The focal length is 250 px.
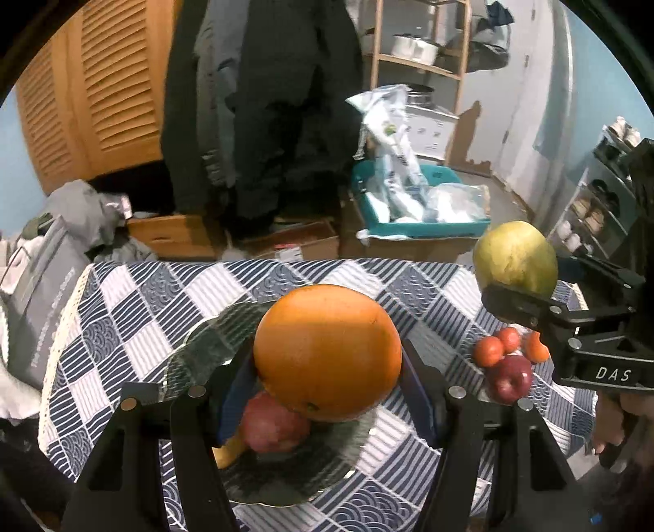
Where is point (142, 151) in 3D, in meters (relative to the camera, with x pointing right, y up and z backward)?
(-0.502, 0.343, -0.490)

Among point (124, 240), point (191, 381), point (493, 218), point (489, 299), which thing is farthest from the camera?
point (493, 218)

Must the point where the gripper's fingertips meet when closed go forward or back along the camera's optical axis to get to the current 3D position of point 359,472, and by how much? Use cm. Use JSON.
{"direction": "forward", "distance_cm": 7.9}

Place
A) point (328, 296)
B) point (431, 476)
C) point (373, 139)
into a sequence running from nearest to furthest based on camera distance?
point (328, 296) → point (431, 476) → point (373, 139)

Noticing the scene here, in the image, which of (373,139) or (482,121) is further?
(482,121)

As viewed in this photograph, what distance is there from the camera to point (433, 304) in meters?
0.366

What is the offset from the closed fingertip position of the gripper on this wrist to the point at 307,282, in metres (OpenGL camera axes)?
(-0.025, 0.025, -0.233)

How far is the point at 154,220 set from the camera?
0.683m

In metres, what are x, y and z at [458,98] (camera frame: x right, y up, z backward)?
(0.419, 0.557, -0.558)

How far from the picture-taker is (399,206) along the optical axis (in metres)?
0.574

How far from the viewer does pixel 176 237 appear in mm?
737

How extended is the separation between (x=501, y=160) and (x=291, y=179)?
5.845ft

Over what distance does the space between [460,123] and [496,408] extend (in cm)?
183.1

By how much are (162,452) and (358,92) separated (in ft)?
2.456

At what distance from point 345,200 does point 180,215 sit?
51.3 centimetres

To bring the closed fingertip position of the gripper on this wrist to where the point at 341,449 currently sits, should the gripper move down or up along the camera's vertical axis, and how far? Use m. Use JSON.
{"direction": "down", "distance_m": 0.158}

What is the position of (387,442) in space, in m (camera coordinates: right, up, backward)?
(0.069, -0.183, -0.227)

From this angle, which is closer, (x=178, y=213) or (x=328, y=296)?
(x=328, y=296)

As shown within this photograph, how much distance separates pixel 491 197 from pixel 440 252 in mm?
1225

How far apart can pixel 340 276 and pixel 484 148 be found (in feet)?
5.968

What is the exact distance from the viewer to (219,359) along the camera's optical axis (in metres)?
0.300

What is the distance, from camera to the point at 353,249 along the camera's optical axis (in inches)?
25.84

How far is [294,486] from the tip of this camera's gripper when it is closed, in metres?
0.215

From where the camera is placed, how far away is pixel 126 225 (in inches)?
26.30

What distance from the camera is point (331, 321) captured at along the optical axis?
0.089 metres

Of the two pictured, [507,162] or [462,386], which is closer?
[462,386]

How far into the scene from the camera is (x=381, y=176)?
1.796ft
